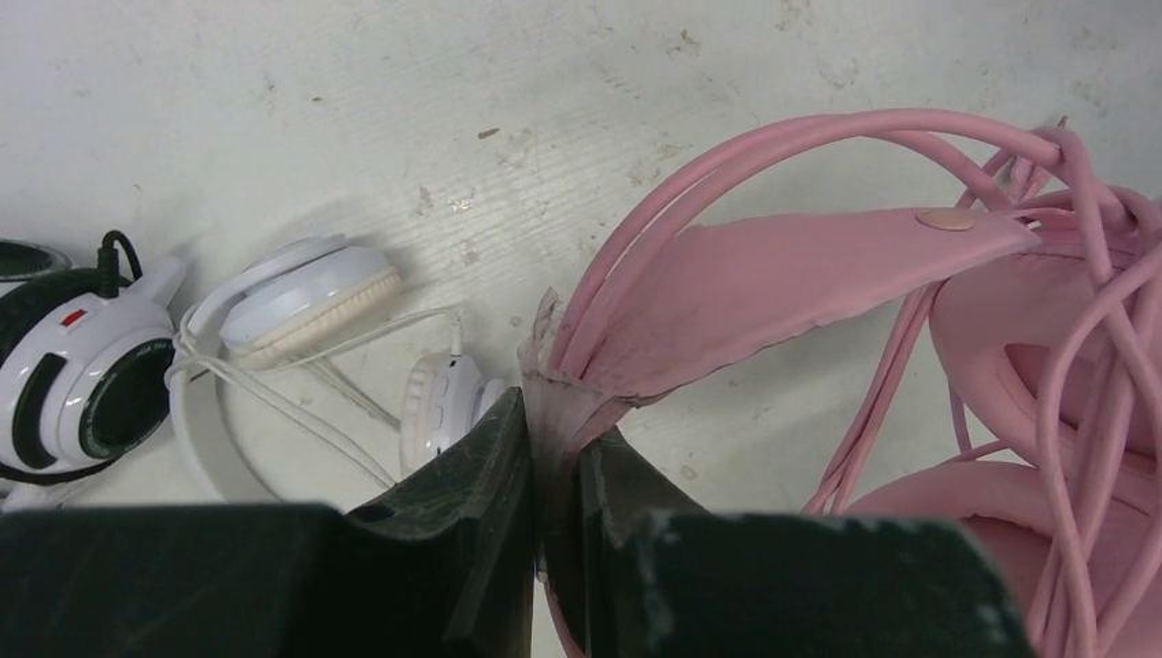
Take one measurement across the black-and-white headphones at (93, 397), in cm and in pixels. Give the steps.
True span ≈ 10.3 cm
Endpoints: (93, 269), (93, 472)
Apparent span = 472 - 269 = 203 px
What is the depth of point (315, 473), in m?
0.367
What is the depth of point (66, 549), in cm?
3.3
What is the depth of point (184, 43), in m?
0.325
